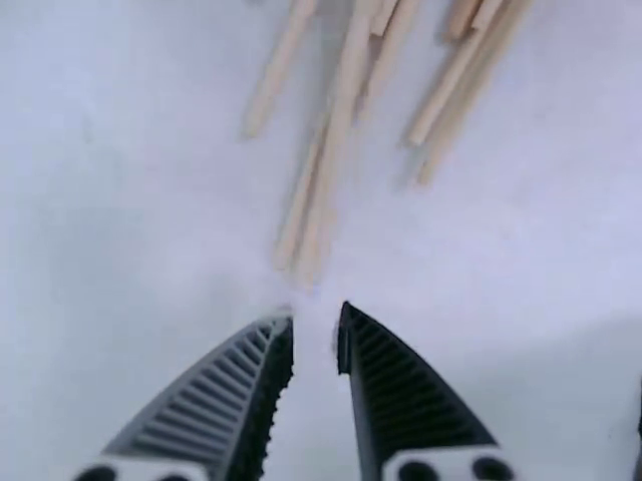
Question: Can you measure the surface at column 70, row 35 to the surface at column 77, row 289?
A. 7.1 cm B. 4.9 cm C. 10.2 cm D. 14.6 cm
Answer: C

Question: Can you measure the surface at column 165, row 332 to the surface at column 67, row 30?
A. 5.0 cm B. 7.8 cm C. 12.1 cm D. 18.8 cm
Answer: C

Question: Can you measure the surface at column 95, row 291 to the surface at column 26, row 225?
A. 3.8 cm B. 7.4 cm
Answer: A

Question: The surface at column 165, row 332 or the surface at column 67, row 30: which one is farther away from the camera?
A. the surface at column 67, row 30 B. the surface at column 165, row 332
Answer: B

